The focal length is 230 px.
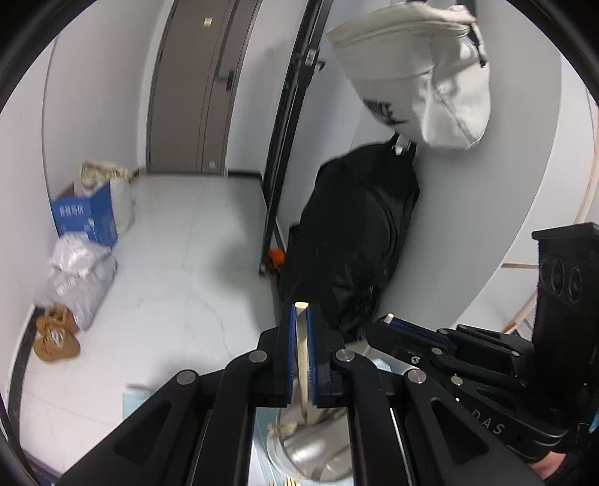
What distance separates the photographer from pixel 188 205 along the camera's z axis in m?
1.559

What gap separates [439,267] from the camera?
33.9 centimetres

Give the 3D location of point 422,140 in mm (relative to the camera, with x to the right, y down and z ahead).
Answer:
(164, -154, 249)

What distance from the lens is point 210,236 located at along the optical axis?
1.310 m

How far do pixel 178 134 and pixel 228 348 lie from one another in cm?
202.5

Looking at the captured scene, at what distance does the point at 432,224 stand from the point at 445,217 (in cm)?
3.2

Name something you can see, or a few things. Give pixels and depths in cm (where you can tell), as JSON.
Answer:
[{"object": "backpack", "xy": [359, 232], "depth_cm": 35.3}, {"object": "mat", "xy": [133, 402]}, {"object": "box", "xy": [86, 219]}, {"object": "metal bowl", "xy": [318, 452]}]

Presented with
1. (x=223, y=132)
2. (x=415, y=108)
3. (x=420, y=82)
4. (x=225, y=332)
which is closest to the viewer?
(x=420, y=82)

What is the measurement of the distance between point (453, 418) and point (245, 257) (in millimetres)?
1229

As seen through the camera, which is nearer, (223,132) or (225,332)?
(225,332)

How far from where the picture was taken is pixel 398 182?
34.6cm

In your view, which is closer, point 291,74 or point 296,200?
point 296,200

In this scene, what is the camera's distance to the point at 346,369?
6.9cm

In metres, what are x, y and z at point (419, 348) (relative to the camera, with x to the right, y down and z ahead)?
(0.069, 0.054, 0.112)

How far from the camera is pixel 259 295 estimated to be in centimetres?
102.6

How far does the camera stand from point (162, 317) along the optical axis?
0.788m

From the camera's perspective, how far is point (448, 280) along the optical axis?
0.318 metres

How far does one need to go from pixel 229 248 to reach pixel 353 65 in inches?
45.58
